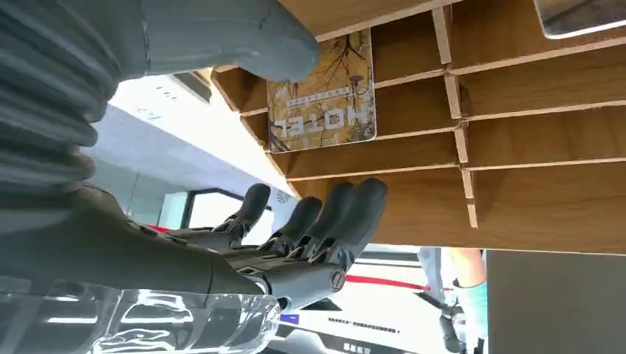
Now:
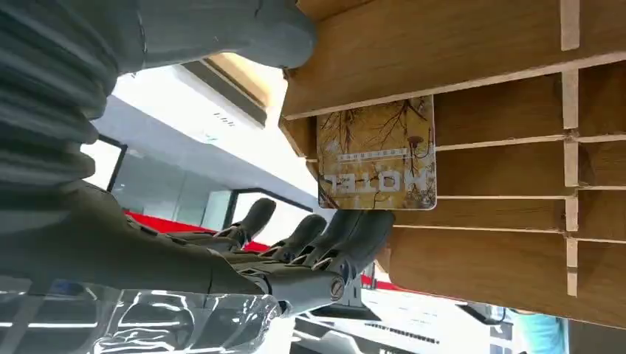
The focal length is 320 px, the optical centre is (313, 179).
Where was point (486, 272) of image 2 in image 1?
[409, 218]
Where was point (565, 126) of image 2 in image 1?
[442, 61]
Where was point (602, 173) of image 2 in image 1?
[478, 105]
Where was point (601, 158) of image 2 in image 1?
[477, 94]
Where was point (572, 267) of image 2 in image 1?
[470, 198]
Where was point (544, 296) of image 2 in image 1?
[455, 232]
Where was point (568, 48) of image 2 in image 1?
out of view
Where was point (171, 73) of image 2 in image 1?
hidden
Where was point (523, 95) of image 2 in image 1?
[415, 40]
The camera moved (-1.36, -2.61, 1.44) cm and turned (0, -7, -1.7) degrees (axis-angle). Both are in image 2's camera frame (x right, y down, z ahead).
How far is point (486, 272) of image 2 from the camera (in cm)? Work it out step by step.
Match in image 1: (409, 218)
Lens distortion: small
With the camera's turn undone = (409, 218) rotated by (0, 7, 1.7) degrees = (452, 223)
Disparity in y = 223 − 272 = -49 px
Pixels from centre = 223 − 179 = 44 px
Depth = (focal length × move down − pixels from centre × move ahead) / disparity = (320 × (-2.61) − 44 × 1.44) / (-49) = (-835.2 − 63.36) / (-49) = -898.56 / (-49) = 18.3 cm
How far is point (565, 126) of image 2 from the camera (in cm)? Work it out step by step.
Match in image 1: (442, 61)
Lens distortion: small
With the camera's turn undone = (442, 61) rotated by (0, 7, 1.7) degrees = (494, 59)
Disparity in x = 494 − 565 = -71 px
Pixels from centre = 494 − 313 = 181 px
Depth = (focal length × move right − pixels from centre × move ahead) / disparity = (320 × (-1.36) − 181 × 1.44) / (-71) = (-435.2 − 260.64) / (-71) = -695.84 / (-71) = 9.8 cm
